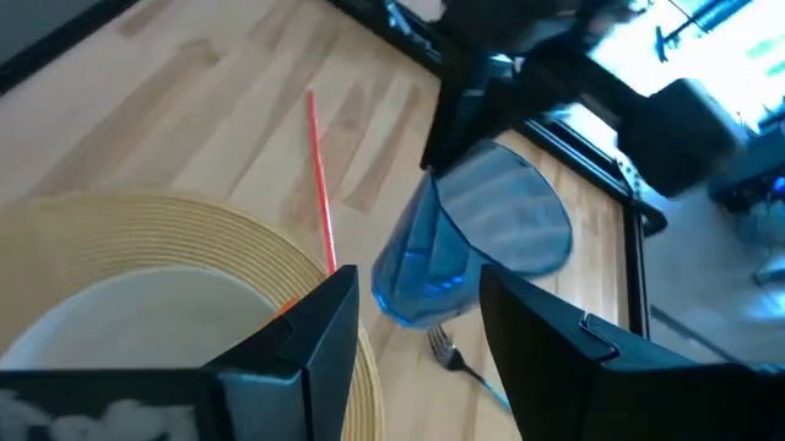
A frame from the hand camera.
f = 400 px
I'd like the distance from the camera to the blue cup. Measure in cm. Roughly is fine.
24 centimeters
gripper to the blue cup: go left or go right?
right
